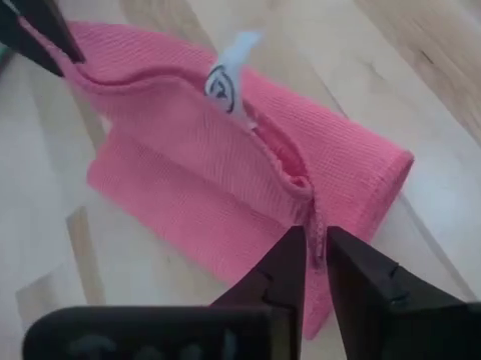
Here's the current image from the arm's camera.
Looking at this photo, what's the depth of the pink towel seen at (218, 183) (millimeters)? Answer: 133 millimetres
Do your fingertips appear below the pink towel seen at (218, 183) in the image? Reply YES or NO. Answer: YES
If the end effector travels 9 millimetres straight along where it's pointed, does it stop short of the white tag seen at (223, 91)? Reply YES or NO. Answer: YES
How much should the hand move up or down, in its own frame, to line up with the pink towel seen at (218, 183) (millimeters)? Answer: up by 8 millimetres
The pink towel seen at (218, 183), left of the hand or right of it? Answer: left
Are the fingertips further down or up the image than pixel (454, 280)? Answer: up
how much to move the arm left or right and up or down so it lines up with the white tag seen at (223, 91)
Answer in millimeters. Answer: left by 31 millimetres and up by 45 millimetres
